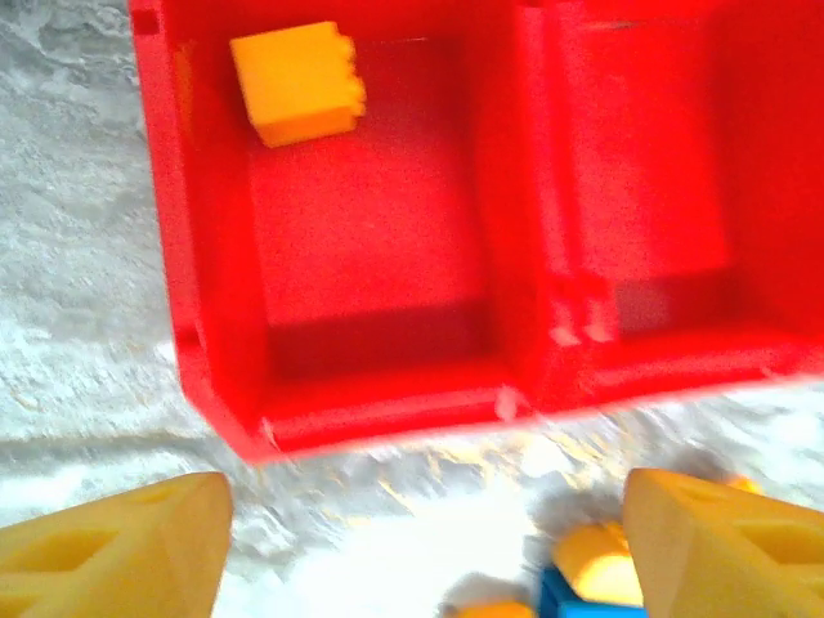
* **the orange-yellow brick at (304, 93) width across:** 4cm
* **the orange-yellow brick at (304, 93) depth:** 19cm
